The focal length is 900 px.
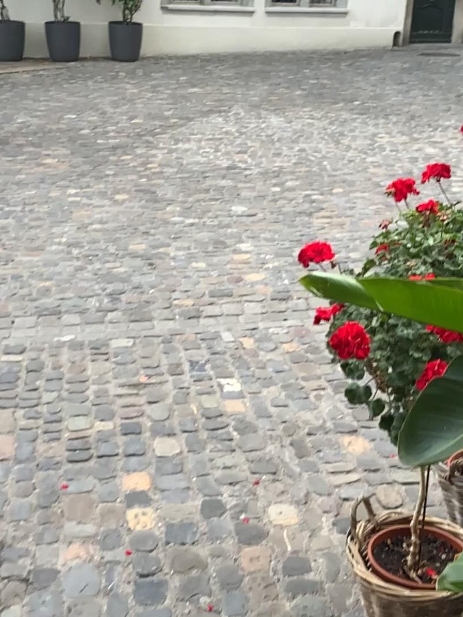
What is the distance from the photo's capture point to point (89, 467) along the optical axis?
9.69 feet

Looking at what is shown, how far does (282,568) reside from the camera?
2436 millimetres

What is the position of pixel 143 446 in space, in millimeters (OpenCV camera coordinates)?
(-301, 472, 3089)

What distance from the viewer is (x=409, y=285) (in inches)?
52.0

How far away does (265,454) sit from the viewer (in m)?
3.03

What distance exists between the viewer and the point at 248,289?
4480 millimetres

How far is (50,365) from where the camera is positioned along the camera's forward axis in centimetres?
371

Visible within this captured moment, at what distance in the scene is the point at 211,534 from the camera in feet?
8.50

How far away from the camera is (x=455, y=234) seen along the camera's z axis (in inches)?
80.5

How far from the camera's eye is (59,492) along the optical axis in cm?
280

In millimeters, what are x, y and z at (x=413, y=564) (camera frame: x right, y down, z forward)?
(428, 600, 2107)

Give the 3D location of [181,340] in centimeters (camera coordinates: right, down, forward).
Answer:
(-22, 14, 395)
